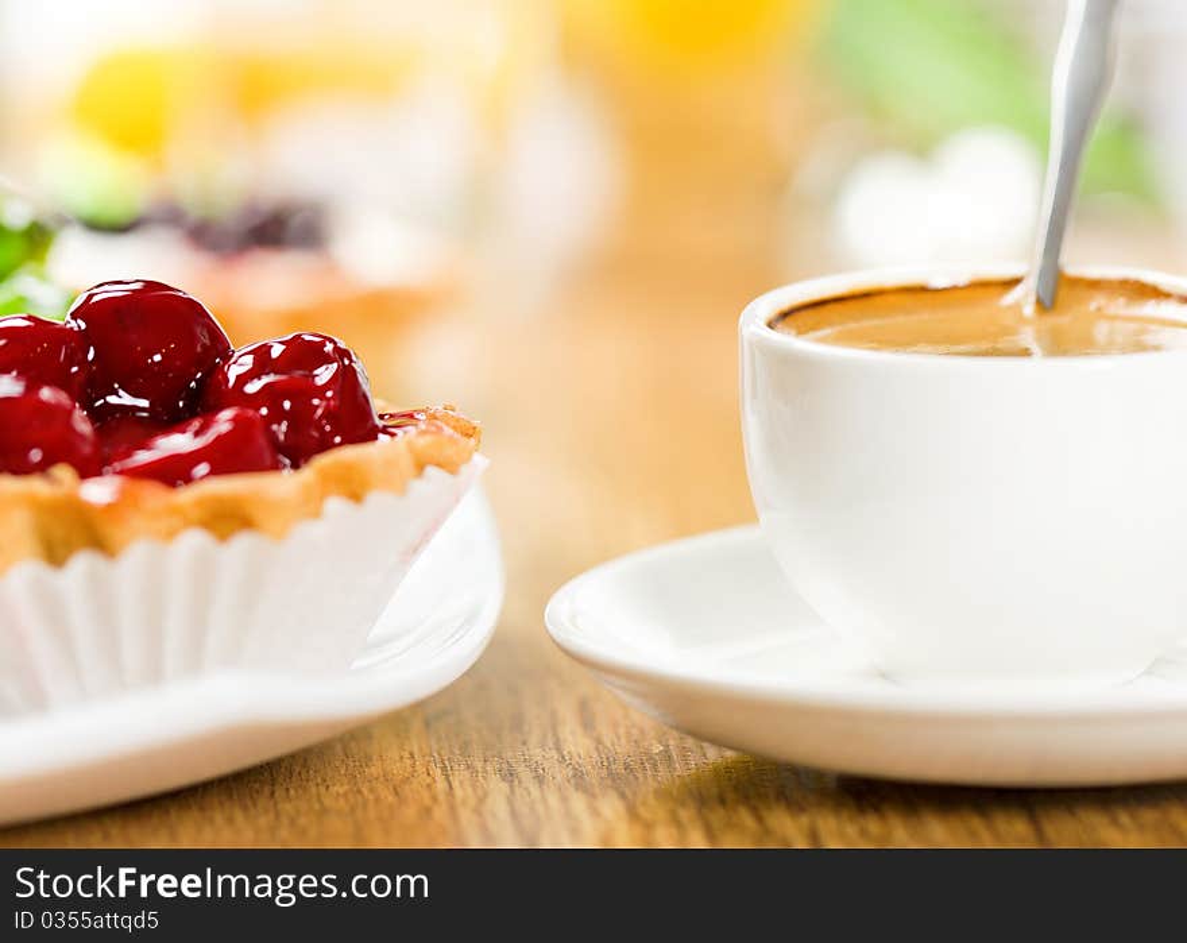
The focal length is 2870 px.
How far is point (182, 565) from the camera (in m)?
0.374
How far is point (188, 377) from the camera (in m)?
0.396
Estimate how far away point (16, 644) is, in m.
0.375
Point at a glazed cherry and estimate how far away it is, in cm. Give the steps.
Location: (201, 449)
Edge pixels: (107, 466), (271, 437)
Span in the image = √((271 − 107)² + (466 − 437)²) = 167 px
True span ≈ 2.2 cm
Distance = focal length × true span / span in the image = 2870 × 2.2 / 167 = 37.8 cm
